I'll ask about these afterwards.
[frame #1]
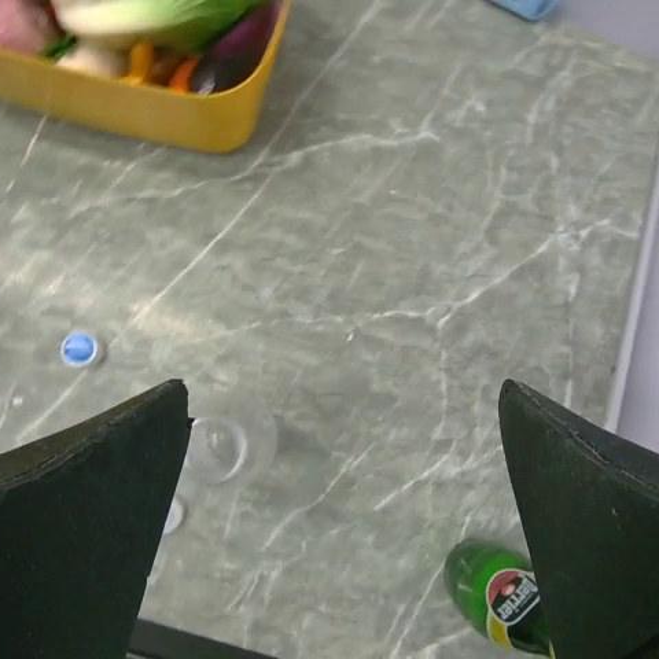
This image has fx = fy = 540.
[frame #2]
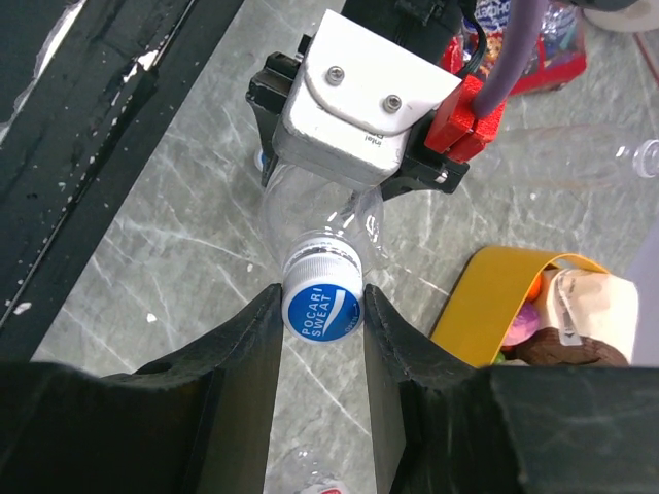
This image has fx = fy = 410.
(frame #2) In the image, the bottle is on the right.
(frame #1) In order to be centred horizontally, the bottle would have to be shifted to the left.
